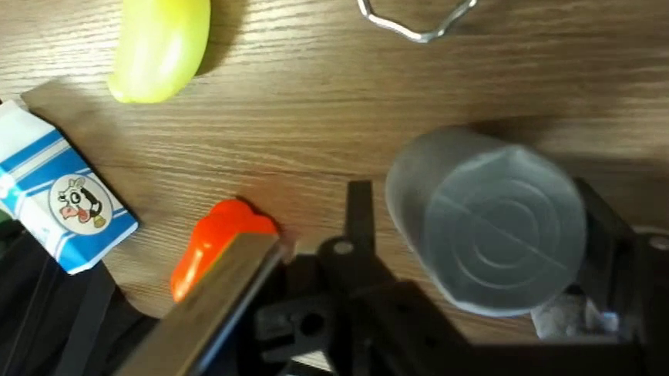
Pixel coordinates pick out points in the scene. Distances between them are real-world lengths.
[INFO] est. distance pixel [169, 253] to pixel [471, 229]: 0.250 metres
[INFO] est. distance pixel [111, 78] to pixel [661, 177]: 0.212 metres
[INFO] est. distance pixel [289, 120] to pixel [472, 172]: 0.105 metres
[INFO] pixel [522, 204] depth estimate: 0.144 metres
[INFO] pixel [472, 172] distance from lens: 0.145 metres
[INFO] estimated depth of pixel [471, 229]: 0.147 metres
